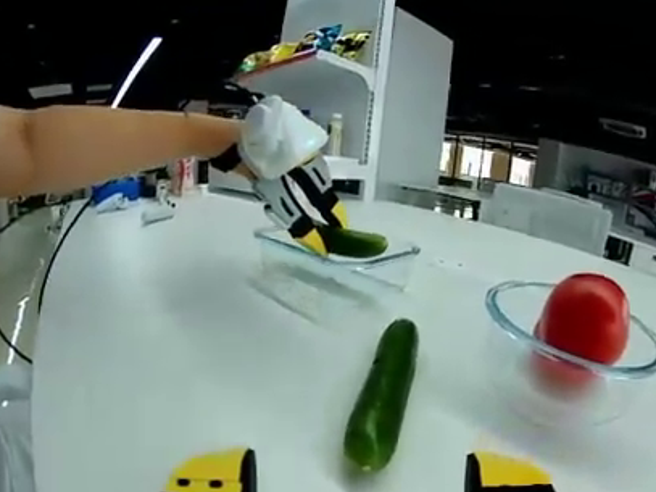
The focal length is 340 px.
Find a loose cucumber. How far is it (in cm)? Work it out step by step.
Location: (381, 392)
Opposite edges: (362, 390), (407, 402)
Apparent span = sqrt((407 - 362)**2 + (402 - 390)**2) = 47 px
Real span ~ 2.9 cm
Distance = focal length * real span / apparent span = 340 * 2.9 / 47 = 21.0 cm
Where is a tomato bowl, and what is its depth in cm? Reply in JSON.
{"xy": [524, 339], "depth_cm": 20.6}
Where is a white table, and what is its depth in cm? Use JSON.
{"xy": [186, 371], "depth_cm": 23.6}
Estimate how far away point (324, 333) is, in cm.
32.0
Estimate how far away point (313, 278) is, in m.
0.451
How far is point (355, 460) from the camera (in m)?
0.160
